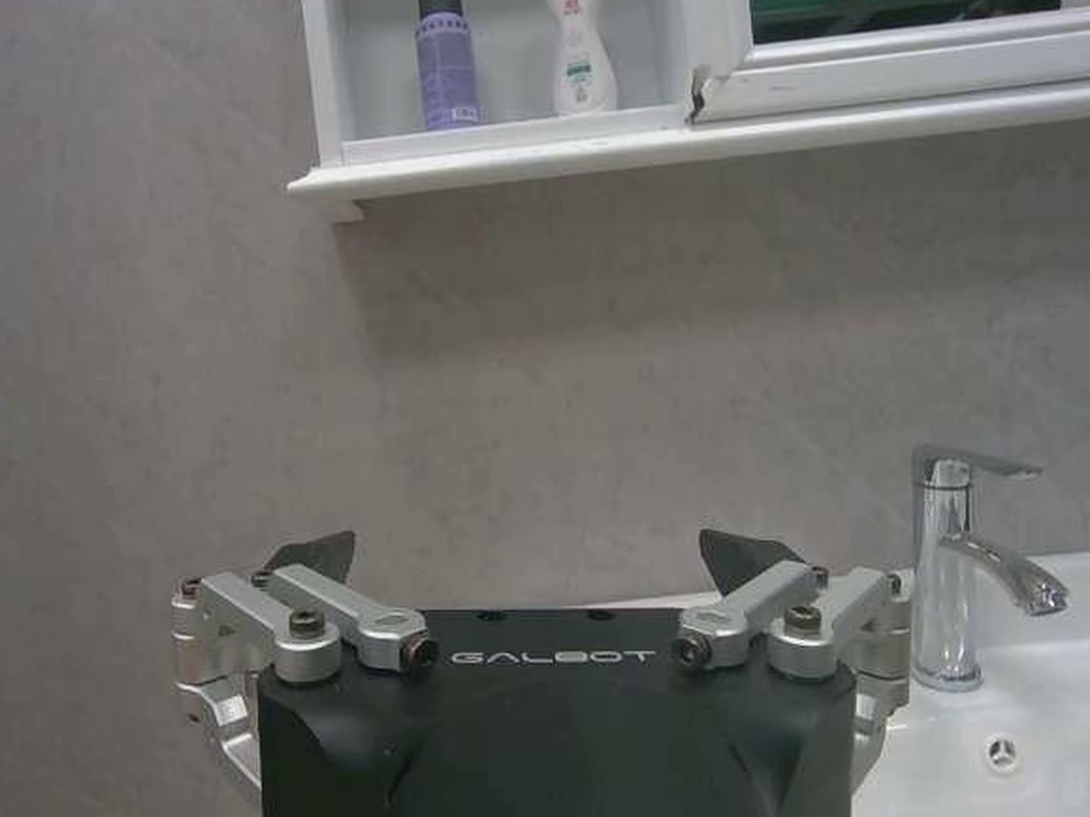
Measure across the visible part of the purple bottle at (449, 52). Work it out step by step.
Real size ≈ 4.2 cm
Endpoints: (418, 57), (472, 50)
Apparent size = √((472 - 418)² + (57 - 50)²) = 54 px
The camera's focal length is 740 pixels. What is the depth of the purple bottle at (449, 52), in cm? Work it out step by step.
Distance from the camera = focal length · real size / apparent size = 740 · 4.2 / 54 = 57.6 cm
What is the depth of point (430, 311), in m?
0.660
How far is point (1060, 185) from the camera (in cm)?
64.3
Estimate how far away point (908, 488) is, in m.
0.662
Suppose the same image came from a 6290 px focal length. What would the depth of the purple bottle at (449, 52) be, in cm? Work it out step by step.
Distance from the camera = focal length · real size / apparent size = 6290 · 4.2 / 54 = 489.2 cm
